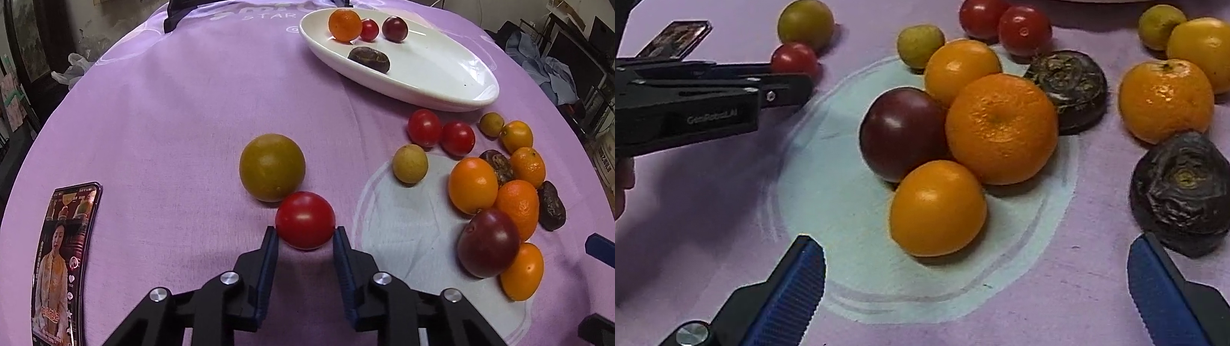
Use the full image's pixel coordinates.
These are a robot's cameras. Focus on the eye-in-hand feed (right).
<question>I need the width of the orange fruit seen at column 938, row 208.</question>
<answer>0.039 metres.</answer>
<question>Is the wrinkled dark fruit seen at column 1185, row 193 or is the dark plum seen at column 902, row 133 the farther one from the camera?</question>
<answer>The dark plum.</answer>
